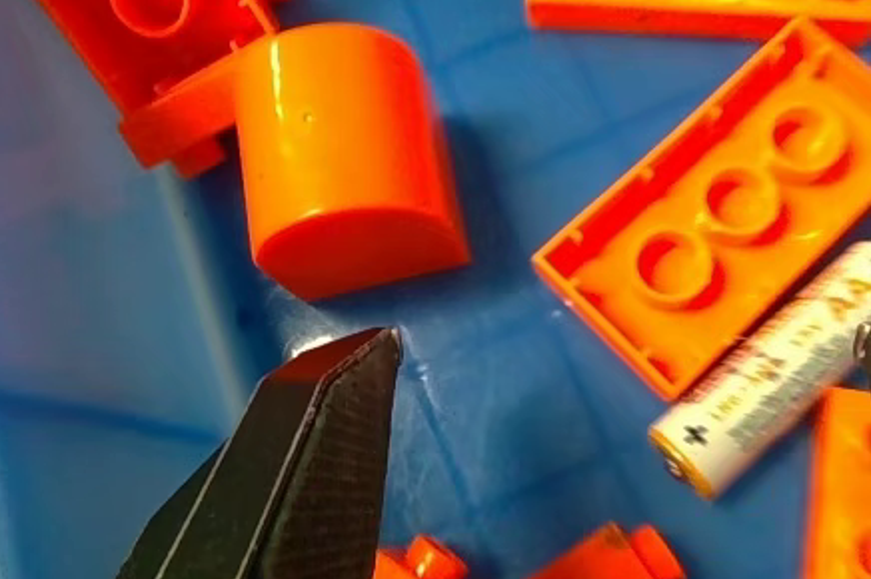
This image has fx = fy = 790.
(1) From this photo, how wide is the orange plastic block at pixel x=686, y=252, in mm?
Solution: 30 millimetres.
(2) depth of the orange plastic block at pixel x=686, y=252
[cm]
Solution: 13 centimetres.
